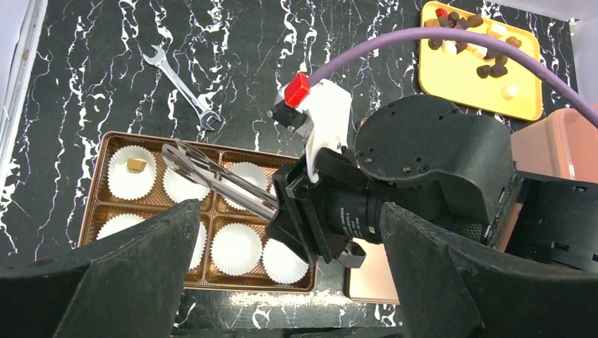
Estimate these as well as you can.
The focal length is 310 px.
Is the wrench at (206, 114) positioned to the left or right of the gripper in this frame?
left
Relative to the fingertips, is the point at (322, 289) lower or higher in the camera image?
lower
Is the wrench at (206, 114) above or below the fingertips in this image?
above
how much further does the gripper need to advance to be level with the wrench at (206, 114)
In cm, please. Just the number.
31.2
